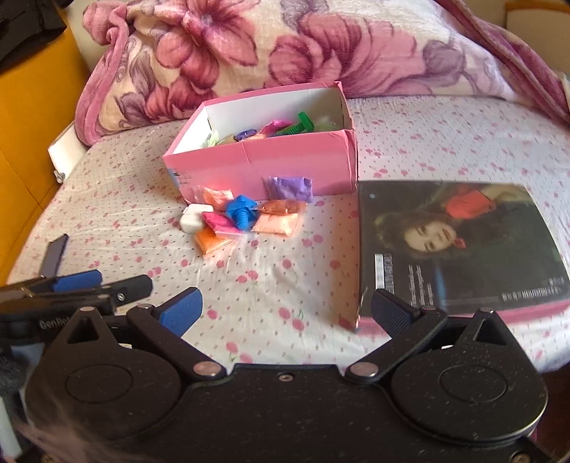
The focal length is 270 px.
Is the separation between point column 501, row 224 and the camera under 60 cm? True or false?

True.

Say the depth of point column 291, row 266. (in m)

Approx. 0.32 m.

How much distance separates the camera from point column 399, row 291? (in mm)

Approx. 232 mm.

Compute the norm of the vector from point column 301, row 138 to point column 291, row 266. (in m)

Approx. 0.16 m.

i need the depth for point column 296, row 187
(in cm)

Approx. 37 cm.

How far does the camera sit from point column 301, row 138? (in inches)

Approx. 13 in.

